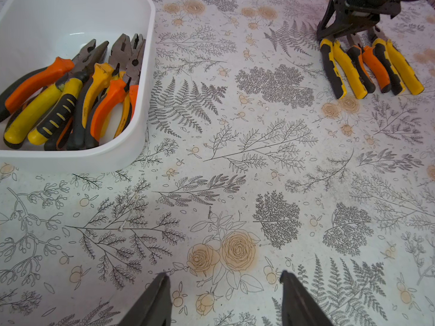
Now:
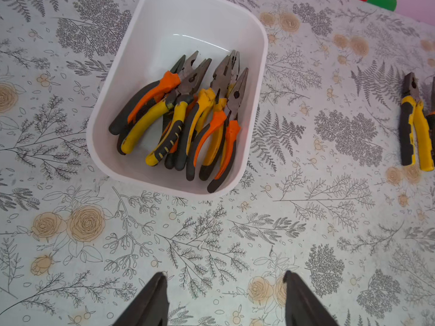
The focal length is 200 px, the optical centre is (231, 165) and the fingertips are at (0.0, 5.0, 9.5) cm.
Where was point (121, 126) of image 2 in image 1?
out of view
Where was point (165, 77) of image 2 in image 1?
[54, 63]
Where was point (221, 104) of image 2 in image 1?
[122, 75]
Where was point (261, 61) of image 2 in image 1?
[148, 22]
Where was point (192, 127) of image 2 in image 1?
[86, 99]
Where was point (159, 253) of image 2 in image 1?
[69, 246]
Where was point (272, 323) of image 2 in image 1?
[225, 294]
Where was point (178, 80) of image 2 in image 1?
[71, 64]
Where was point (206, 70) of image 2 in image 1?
[104, 51]
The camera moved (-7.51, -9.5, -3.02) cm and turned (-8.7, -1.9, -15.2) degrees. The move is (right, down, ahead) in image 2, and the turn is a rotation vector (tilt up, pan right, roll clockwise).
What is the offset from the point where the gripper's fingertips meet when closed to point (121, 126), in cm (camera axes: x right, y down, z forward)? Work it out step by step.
Same point in image 1: out of view, so can't triangulate
Estimated depth ~ 21.9 cm
Right of the camera ~ -12.1 cm
Down from the camera ~ -4.0 cm
From the fingertips = (right, down, depth) - fingertips = (-12.1, -4.0, 21.9) - (0.0, 5.0, 9.5) = (-12.1, -9.0, 12.4) cm
Between the fingers? no
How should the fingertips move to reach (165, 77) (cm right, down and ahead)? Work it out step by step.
Same point in image 1: (54, 63)
Lens distortion: small
Without the rotation = (54, 63) rotated by (8.7, 1.9, 15.2) degrees = (86, -23)
Shift in y = -23 - 77 = -100 px
Pixels from centre = -23 - 165 = -188 px
Depth = (focal length * move down - pixels from centre * move ahead) / shift = (200 * (-9.5) - (-188) * (-3.02)) / (-100) = (-1900 - 567.76) / (-100) = -2467.76 / (-100) = 24.7 cm
Right of the camera ~ -8.2 cm
Down from the camera ~ -10.3 cm
From the fingertips = (right, down, depth) - fingertips = (-8.2, -10.3, 24.7) - (0.0, 5.0, 9.5) = (-8.2, -15.3, 15.2) cm
Between the fingers? no
